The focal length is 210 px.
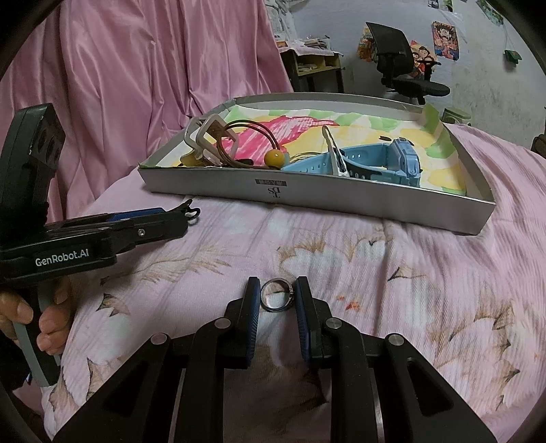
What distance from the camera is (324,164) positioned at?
0.533ft

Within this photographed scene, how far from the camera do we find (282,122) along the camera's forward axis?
0.28 metres

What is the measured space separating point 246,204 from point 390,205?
0.360 ft

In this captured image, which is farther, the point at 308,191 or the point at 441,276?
the point at 308,191

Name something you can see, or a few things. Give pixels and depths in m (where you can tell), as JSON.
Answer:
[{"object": "blue watch", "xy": [392, 159], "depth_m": 0.141}, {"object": "yellow-bead hair tie", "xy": [274, 158]}, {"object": "shallow white box", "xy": [307, 194], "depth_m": 0.145}, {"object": "small metal ring", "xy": [274, 309]}]

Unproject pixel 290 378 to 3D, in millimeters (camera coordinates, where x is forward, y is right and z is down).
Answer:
(78, 7, 68)

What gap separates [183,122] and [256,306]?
0.84 meters

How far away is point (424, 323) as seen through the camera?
0.252ft

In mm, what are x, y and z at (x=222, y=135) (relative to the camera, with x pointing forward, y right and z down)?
(200, -55, -99)

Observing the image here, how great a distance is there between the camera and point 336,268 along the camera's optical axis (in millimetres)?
115

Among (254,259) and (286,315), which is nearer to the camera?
(286,315)

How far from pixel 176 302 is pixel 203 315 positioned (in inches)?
0.73

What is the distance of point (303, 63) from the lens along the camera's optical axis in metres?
0.88

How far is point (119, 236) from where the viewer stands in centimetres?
9.4

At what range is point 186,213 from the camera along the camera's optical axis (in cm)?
15.4

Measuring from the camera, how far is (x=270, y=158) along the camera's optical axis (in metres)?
0.17

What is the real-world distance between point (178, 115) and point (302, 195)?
2.636 ft
